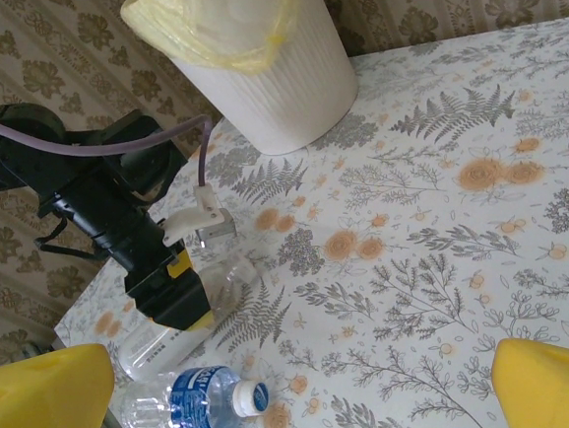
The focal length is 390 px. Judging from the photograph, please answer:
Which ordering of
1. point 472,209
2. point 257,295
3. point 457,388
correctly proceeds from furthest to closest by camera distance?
point 257,295, point 472,209, point 457,388

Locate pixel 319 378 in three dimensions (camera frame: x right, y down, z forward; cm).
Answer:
(3.4, 15.8, 36.8)

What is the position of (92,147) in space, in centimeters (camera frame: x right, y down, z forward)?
(-16.5, -5.7, 33.3)

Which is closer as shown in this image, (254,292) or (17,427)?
(17,427)

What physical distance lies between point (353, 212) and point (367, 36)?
1.279ft

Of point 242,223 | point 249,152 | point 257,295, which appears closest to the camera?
point 257,295

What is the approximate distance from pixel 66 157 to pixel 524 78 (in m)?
0.508

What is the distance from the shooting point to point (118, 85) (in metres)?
0.809

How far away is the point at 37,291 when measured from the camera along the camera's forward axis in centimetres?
74.7

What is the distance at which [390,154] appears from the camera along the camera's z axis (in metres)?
0.505

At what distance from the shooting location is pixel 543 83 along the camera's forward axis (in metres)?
0.433

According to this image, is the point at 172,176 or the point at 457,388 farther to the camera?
the point at 172,176

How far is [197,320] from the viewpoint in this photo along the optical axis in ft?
1.366

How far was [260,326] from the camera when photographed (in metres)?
0.448

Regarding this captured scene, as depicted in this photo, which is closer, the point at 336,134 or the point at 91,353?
the point at 91,353

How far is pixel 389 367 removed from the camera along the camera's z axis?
336 mm

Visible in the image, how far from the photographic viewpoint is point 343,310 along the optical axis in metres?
0.400

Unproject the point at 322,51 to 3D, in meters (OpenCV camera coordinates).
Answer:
(0.055, -0.234, 0.551)

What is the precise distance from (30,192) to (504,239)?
2.540ft

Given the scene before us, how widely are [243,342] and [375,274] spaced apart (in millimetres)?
173

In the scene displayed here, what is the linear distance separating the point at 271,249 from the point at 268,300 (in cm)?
7.7

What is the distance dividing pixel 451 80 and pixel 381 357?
39.4cm

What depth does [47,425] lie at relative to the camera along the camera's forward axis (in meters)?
0.073
